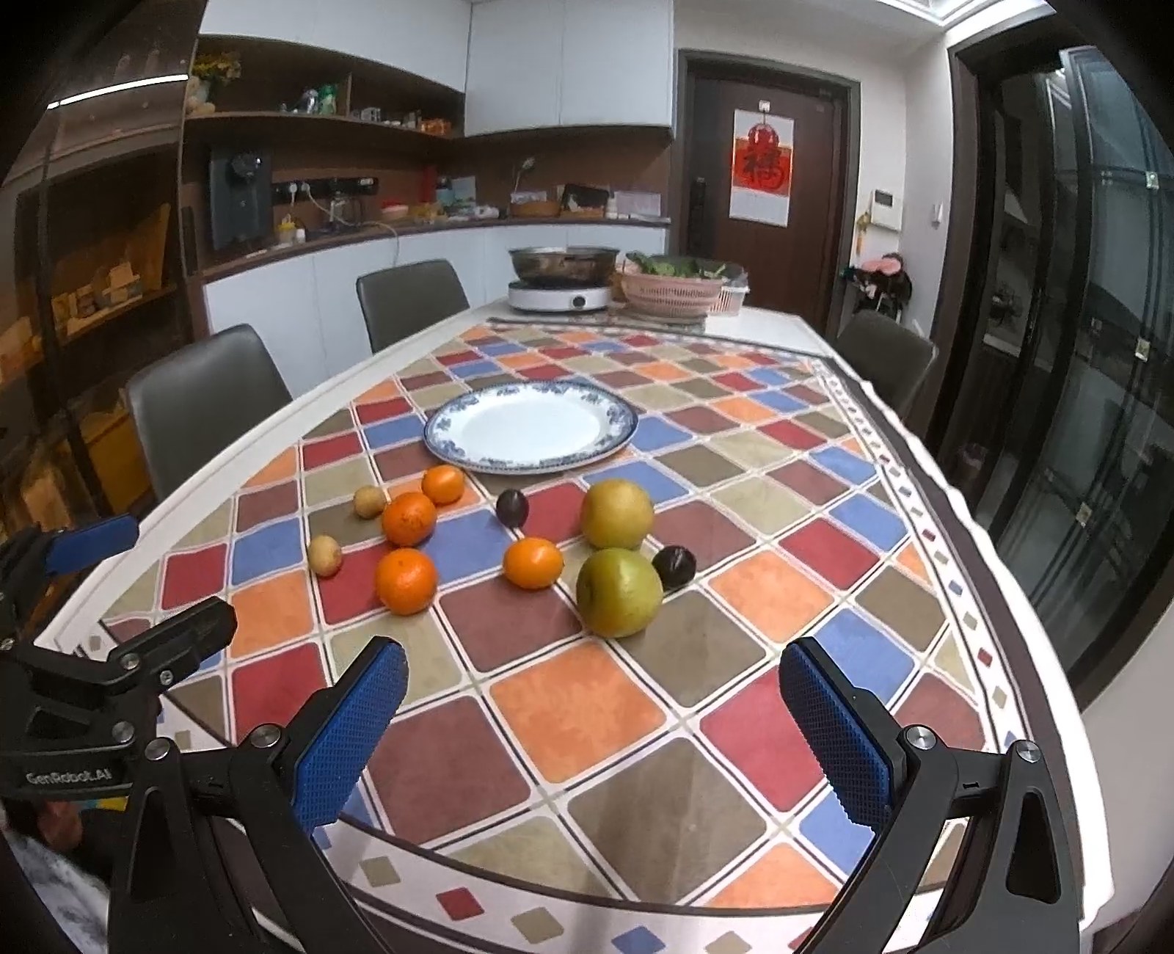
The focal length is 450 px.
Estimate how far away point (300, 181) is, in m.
1.102
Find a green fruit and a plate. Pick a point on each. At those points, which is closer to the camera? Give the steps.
Green fruit: pixel (617, 588), depth ≈ 22.9 cm
Plate: pixel (527, 425), depth ≈ 46.8 cm
Depths: 22.9 < 46.8
Closer to the camera: green fruit
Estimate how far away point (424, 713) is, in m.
0.203
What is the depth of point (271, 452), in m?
0.436
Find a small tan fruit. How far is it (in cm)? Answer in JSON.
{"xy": [323, 551], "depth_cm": 27.0}
